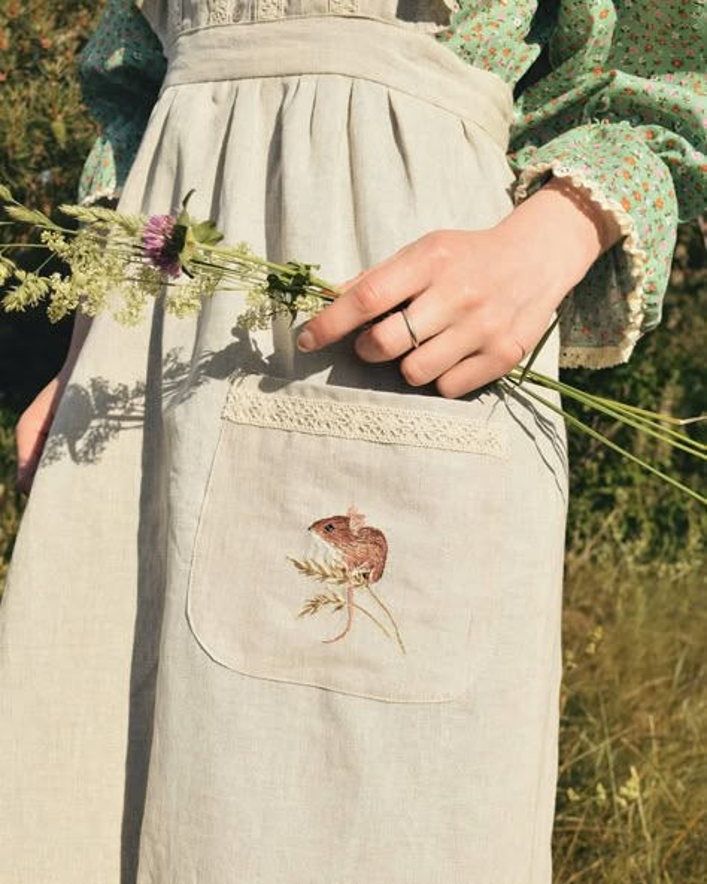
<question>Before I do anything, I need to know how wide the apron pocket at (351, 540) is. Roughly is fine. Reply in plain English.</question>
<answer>184 mm wide.</answer>
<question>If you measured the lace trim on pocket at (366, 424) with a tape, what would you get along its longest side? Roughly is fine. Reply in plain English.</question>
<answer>Around 148 mm, longest side.</answer>
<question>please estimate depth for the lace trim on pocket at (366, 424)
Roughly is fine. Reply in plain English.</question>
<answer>Around 864 mm.</answer>
